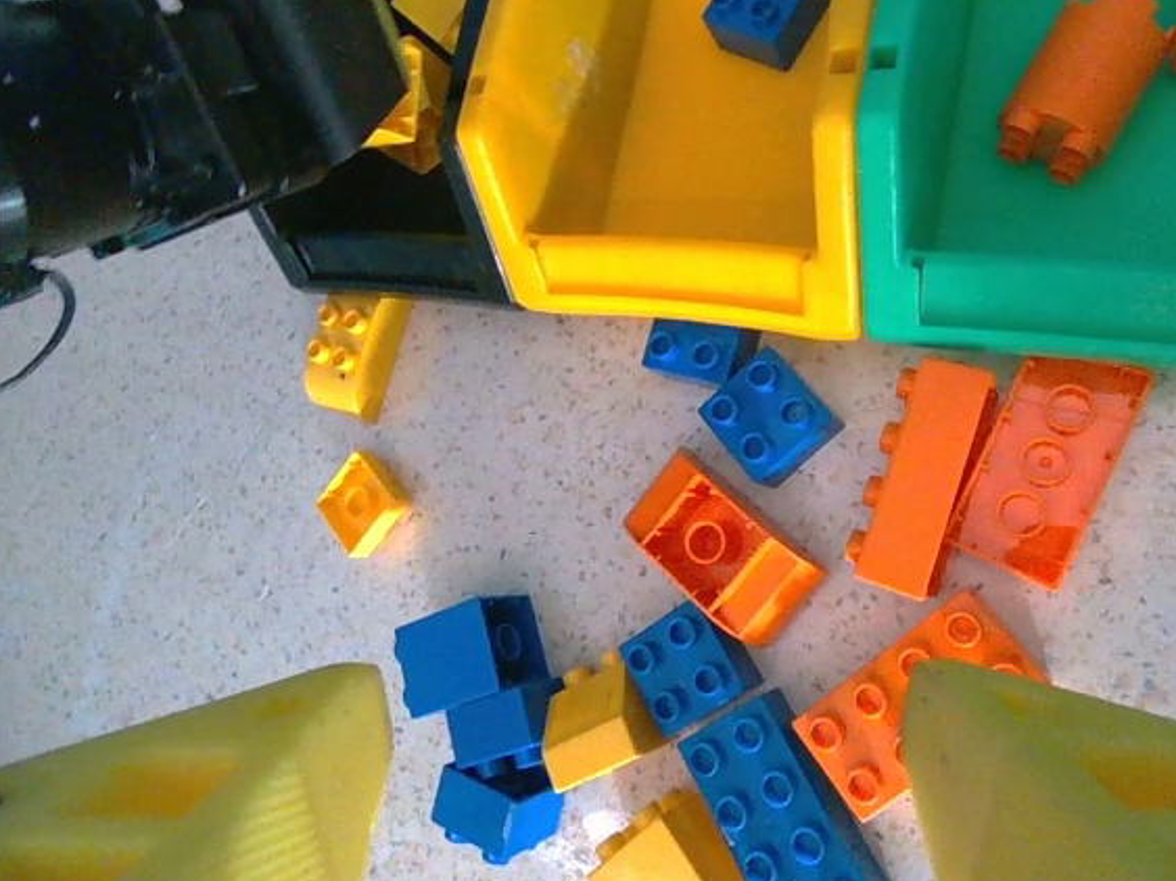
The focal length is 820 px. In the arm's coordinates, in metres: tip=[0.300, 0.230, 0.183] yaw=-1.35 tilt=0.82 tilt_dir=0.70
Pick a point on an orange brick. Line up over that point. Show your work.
Orange brick: at (932, 449)
Where the gripper would land: (896, 643)
Gap right in the image ≈ 0.019 m
Gap up in the image ≈ 0.051 m
Image right, in the arm's axes = (cos(yaw), sin(yaw)) = (cos(-1.35), sin(-1.35)) = (0.219, -0.976)
Image up, in the arm's axes = (-sin(yaw), cos(yaw)) = (0.976, 0.219)
Move = gap right * image right + gap up * image up = 0.019 * (0.219, -0.976) + 0.051 * (0.976, 0.219) = (0.054, -0.007) m
Goal = tip + move = (0.300, 0.230) + (0.054, -0.007) = (0.354, 0.223) m
Distance to move = sqrt(0.054^2 + (-0.007)^2) = 0.054 m
Lined up already (within 0.02 m)? 0.054 >= 0.02, so no
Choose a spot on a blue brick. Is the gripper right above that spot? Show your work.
Blue brick: at (792, 836)
Where the gripper would land: (896, 643)
Gap right in the image ≈ -0.028 m
Gap up in the image ≈ -0.051 m
Image right, in the arm's axes = (cos(yaw), sin(yaw)) = (cos(-1.35), sin(-1.35)) = (0.219, -0.976)
Image up, in the arm's axes = (-sin(yaw), cos(yaw)) = (0.976, 0.219)
Move = gap right * image right + gap up * image up = -0.028 * (0.219, -0.976) + (-0.051) * (0.976, 0.219) = (-0.056, 0.016) m
Goal = tip + move = (0.300, 0.230) + (-0.056, 0.016) = (0.244, 0.246) m
Distance to move = sqrt((-0.056)^2 + 0.016^2) = 0.058 m
Lined up (within 0.02 m)? 0.058 >= 0.02, so no
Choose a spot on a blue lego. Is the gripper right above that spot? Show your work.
Blue lego: at (765, 414)
Where the gripper would land: (896, 643)
Gap right in the image ≈ -0.031 m
Gap up in the image ≈ 0.069 m
Image right, in the arm's axes = (cos(yaw), sin(yaw)) = (cos(-1.35), sin(-1.35)) = (0.219, -0.976)
Image up, in the arm's axes = (-sin(yaw), cos(yaw)) = (0.976, 0.219)
Move = gap right * image right + gap up * image up = -0.031 * (0.219, -0.976) + 0.069 * (0.976, 0.219) = (0.061, 0.045) m
Goal = tip + move = (0.300, 0.230) + (0.061, 0.045) = (0.361, 0.275) m
Distance to move = sqrt(0.061^2 + 0.045^2) = 0.076 m
Lined up (within 0.02 m)? 0.076 >= 0.02, so no
